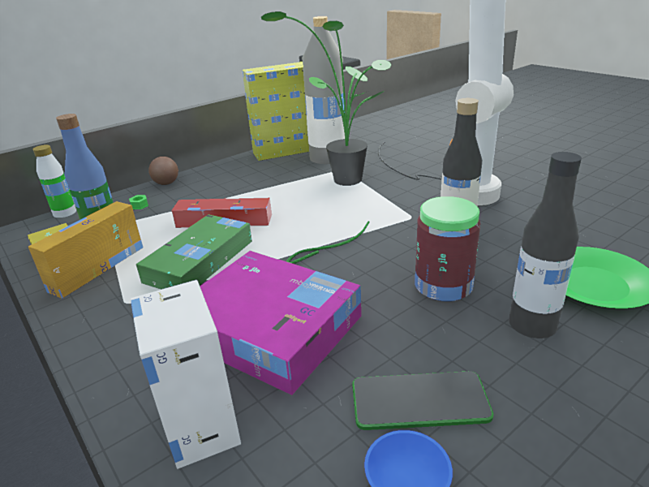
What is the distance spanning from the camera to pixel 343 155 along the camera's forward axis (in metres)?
1.018

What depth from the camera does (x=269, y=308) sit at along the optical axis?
632mm

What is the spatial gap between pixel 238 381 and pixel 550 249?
393 mm

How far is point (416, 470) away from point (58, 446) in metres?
1.587

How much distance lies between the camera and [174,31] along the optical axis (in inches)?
146.56

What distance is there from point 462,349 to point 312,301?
0.642 feet

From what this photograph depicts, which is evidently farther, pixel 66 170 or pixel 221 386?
pixel 66 170

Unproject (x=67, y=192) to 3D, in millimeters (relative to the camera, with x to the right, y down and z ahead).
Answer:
(-513, -101, 1004)

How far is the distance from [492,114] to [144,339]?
685 mm

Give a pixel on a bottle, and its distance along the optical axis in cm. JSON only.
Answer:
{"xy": [547, 252], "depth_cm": 57.3}

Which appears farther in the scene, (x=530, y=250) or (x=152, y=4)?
(x=152, y=4)

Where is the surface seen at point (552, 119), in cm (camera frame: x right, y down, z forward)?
(61.8, -33.6, 136.3)

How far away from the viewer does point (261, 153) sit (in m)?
1.215

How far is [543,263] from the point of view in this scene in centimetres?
58.1

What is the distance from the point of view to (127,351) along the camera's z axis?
0.658 m

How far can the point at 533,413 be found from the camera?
536mm

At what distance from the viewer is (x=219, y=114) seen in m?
1.291
